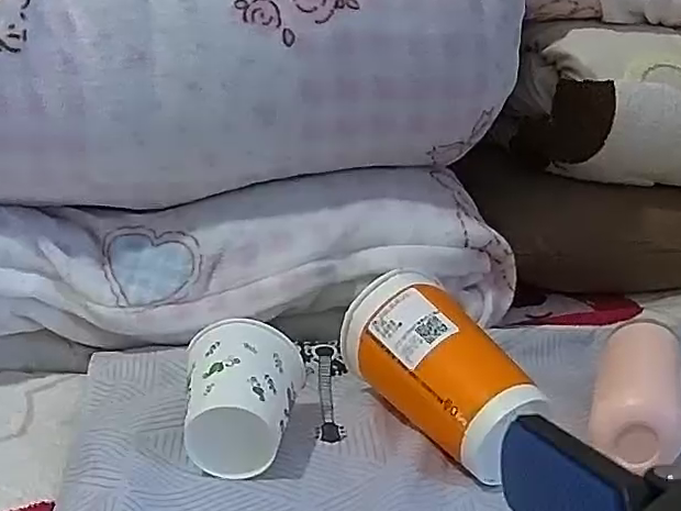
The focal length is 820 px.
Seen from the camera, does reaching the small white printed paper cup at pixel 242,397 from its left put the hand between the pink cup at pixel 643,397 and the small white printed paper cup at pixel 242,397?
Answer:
no
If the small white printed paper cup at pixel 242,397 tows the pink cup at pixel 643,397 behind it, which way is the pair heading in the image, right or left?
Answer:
left
